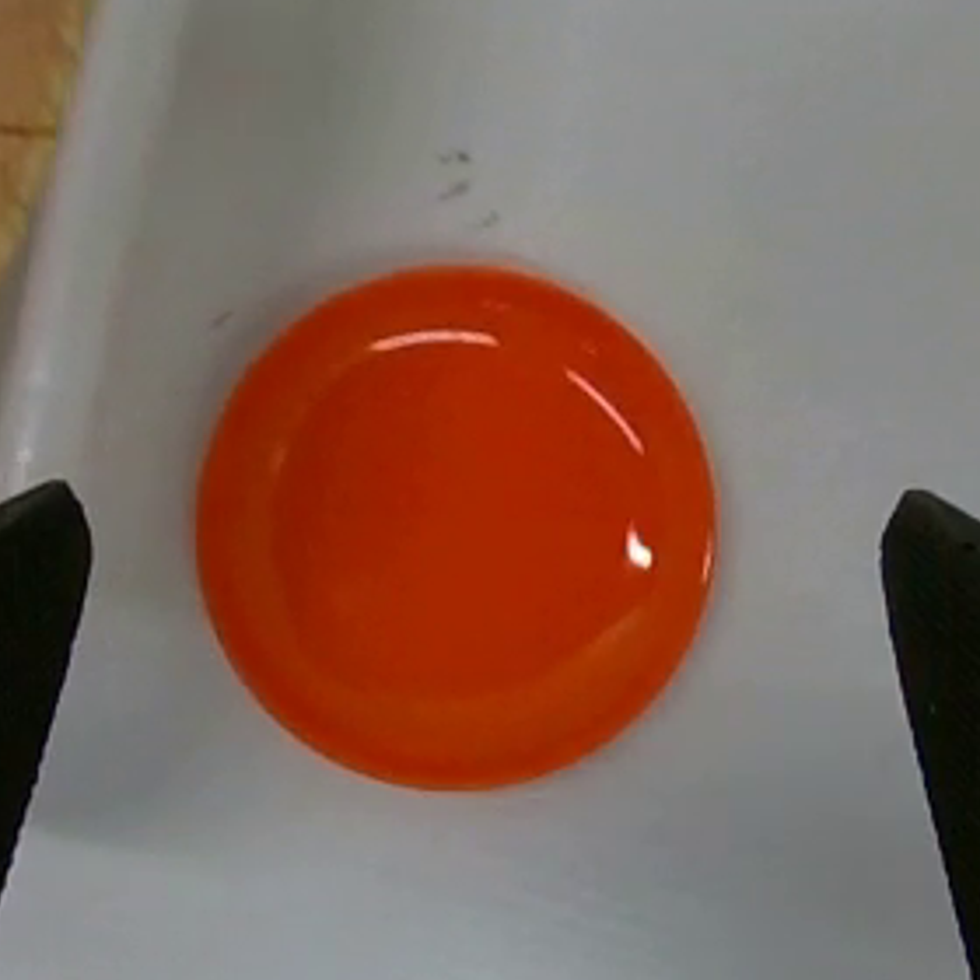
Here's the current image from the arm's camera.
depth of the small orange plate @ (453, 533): 40.9 centimetres
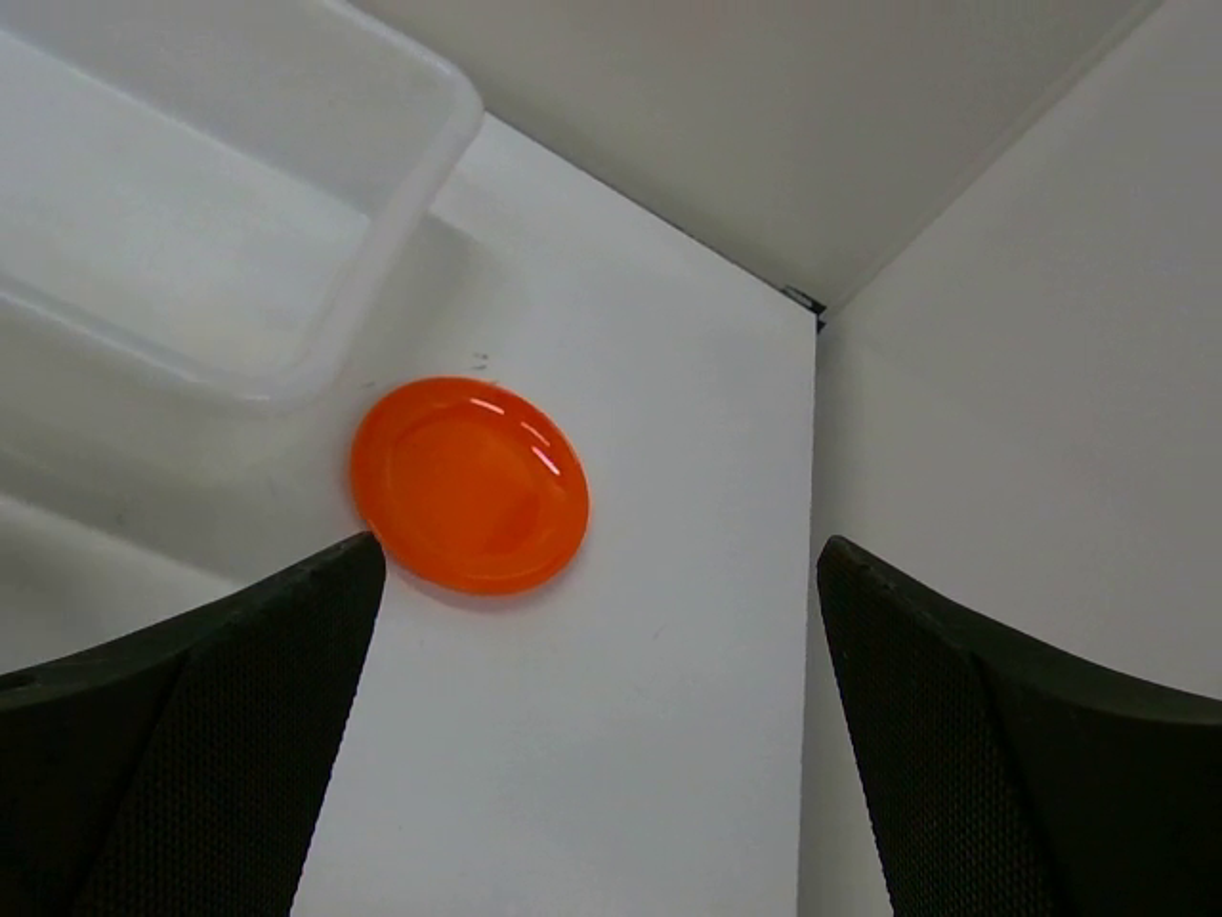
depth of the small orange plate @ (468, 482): 46.4 centimetres
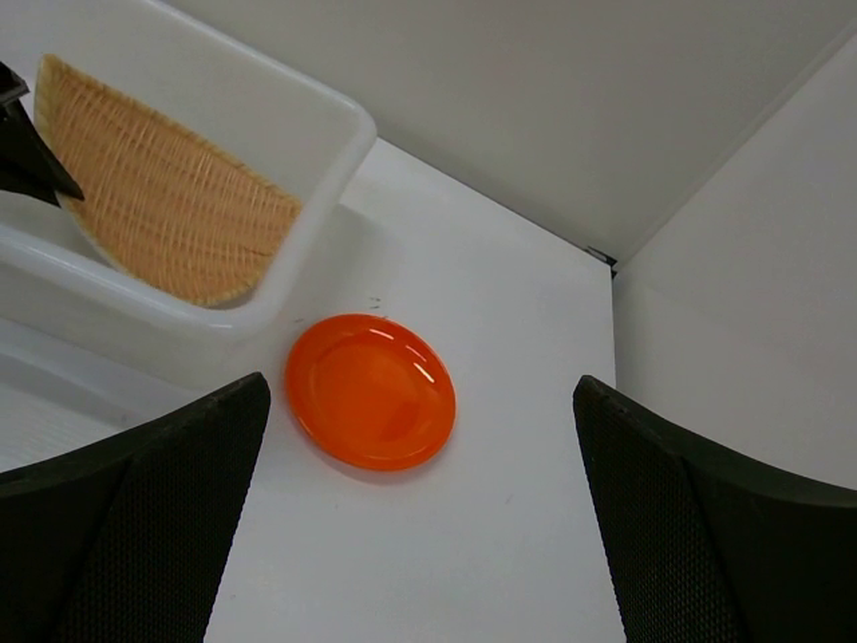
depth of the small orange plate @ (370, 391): 44.9 centimetres
